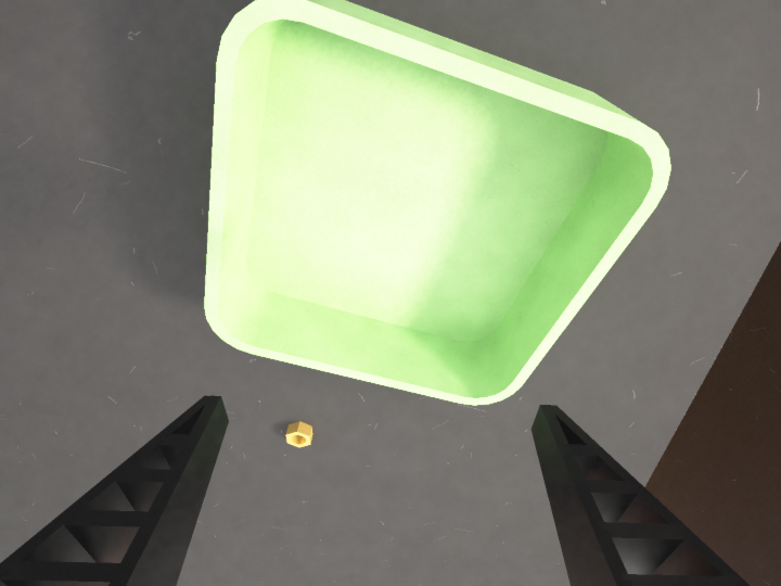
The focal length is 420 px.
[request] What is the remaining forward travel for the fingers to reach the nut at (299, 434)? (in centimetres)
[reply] ~13.1 centimetres
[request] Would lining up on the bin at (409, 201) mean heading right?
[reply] yes
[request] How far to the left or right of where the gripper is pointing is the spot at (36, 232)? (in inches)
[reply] 8.2 inches to the left
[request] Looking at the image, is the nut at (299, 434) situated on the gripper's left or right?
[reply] left
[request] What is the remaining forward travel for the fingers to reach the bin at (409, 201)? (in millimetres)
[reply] ~133 millimetres
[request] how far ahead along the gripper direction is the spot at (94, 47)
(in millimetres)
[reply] ~140 millimetres
